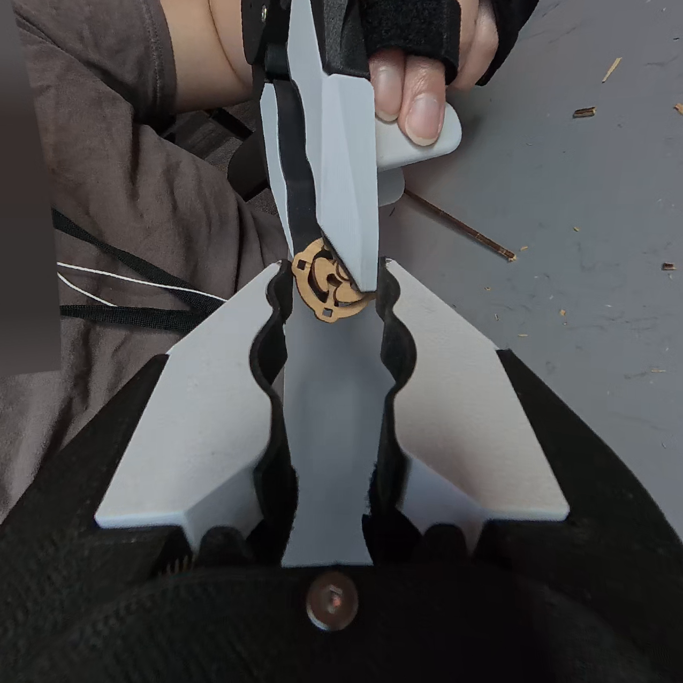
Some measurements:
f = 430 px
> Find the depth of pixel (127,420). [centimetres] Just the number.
8.0
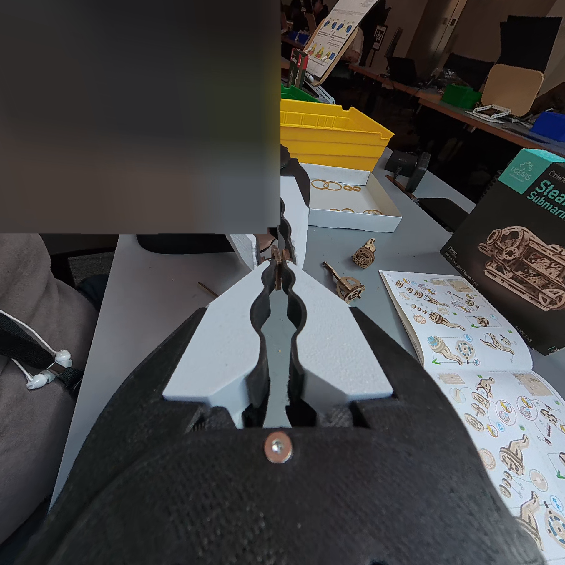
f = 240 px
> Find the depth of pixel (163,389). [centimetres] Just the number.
6.6
